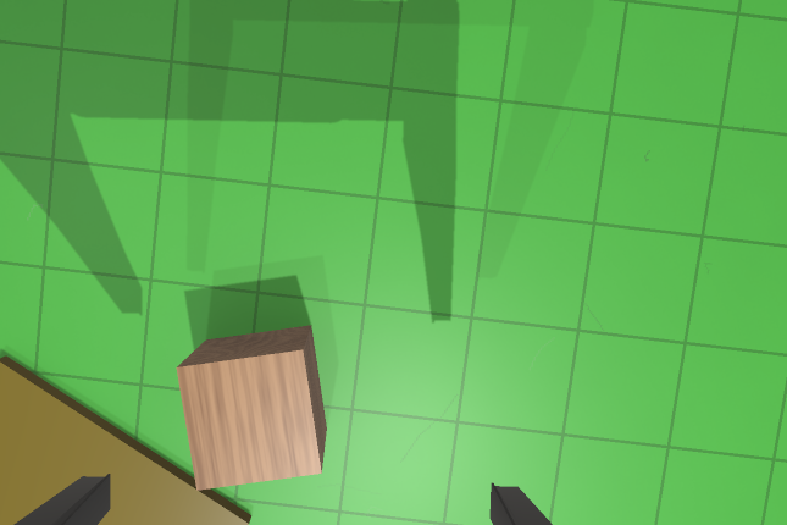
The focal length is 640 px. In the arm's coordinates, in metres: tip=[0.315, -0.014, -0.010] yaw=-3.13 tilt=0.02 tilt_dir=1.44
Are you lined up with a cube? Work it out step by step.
Cube: at (254, 408)
Spot straight below the gripper: (310, 439)
Offset right in the image: about -0.016 m
Offset up in the image: about 0.008 m
Image right, in the arm's axes = (cos(yaw), sin(yaw)) = (cos(-3.13), sin(-3.13)) = (-1.000, -0.012)
Image up, in the arm's axes = (-sin(yaw), cos(yaw)) = (0.012, -1.000)
Move = offset right * image right + offset up * image up = -0.016 * (-1.000, -0.012) + 0.008 * (0.012, -1.000) = (0.016, -0.008) m
New position = tip + move = (0.315, -0.014) + (0.016, -0.008) = (0.331, -0.022) m
Length of the move = sqrt(0.016^2 + (-0.008)^2) = 0.018 m
Lined up (within 0.02 m)? 0.018 < 0.02, so yes
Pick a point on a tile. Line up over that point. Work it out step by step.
Tile: at (40, 457)
Spot straight below the gripper: (310, 439)
Offset right in the image: about -0.089 m
Offset up in the image: about -0.019 m
Image right, in the arm's axes = (cos(yaw), sin(yaw)) = (cos(-3.13), sin(-3.13)) = (-1.000, -0.012)
Image up, in the arm's axes = (-sin(yaw), cos(yaw)) = (0.012, -1.000)
Move = offset right * image right + offset up * image up = -0.089 * (-1.000, -0.012) + (-0.019) * (0.012, -1.000) = (0.089, 0.020) m
New position = tip + move = (0.315, -0.014) + (0.089, 0.020) = (0.404, 0.006) m
Length of the move = sqrt(0.089^2 + 0.020^2) = 0.091 m
Lined up before moving (within 0.02 m)? 0.091 >= 0.02, so no
